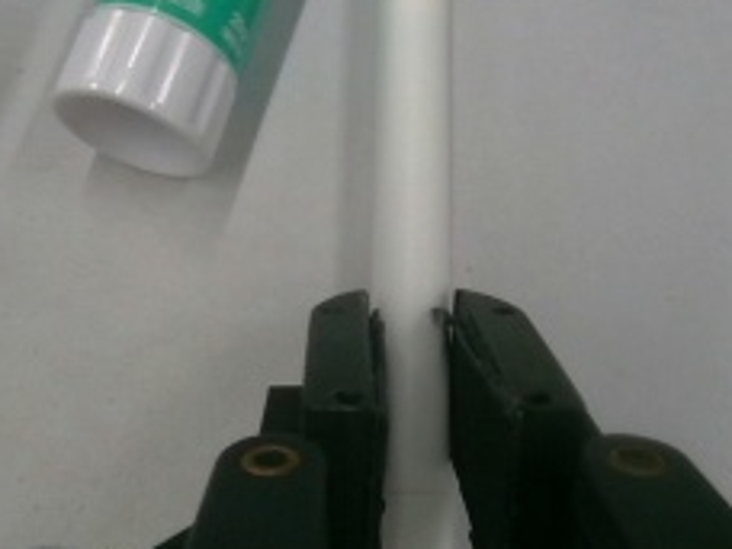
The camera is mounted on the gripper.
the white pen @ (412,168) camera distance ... 0.102 meters
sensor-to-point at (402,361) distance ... 0.093 meters
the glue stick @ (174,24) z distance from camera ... 0.100 meters
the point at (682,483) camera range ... 0.063 meters
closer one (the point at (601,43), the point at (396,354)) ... The point at (396,354)
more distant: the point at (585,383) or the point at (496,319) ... The point at (585,383)
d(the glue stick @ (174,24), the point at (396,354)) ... 0.056 meters
